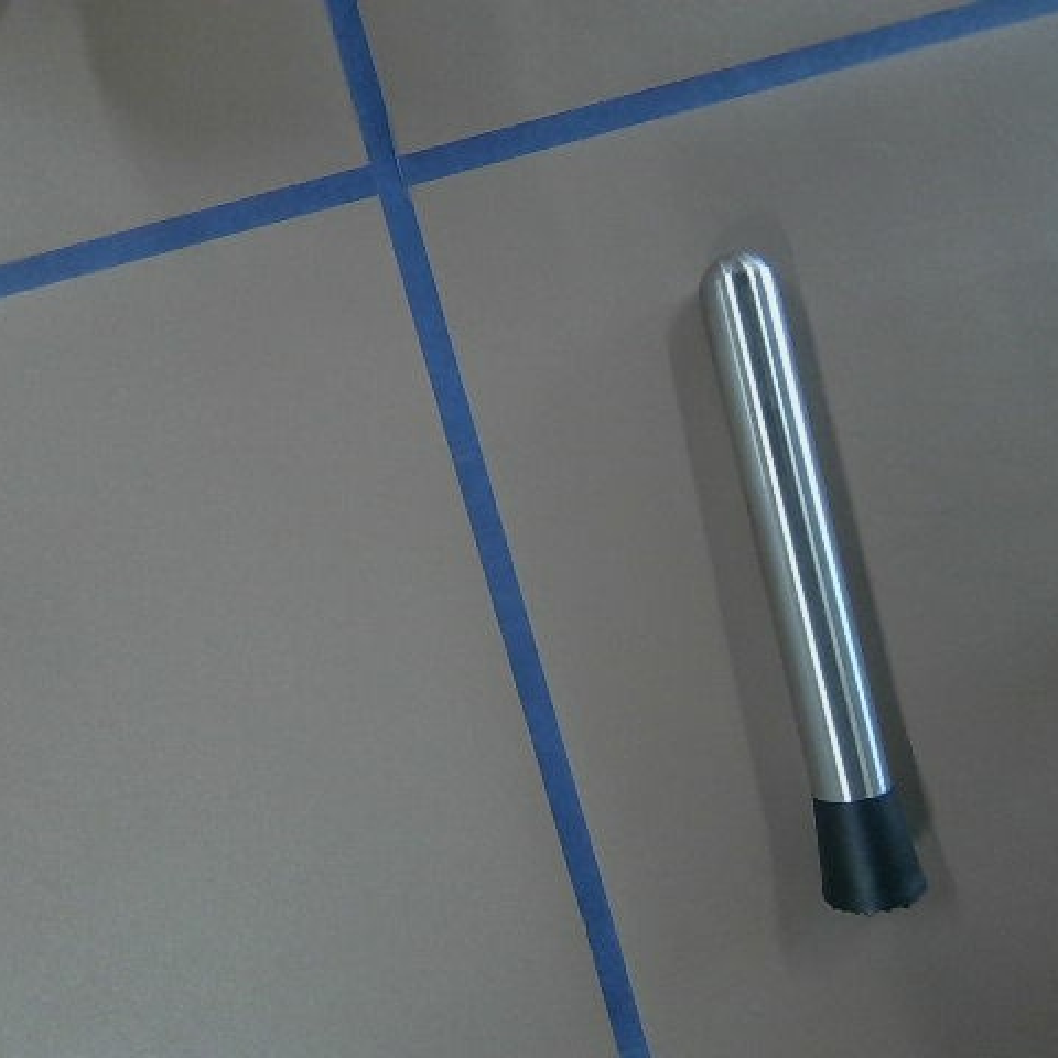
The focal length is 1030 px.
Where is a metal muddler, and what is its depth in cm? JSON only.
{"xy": [862, 836], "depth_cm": 32.4}
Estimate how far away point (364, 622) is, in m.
0.335
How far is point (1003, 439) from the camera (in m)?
0.338
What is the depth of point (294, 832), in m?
0.338
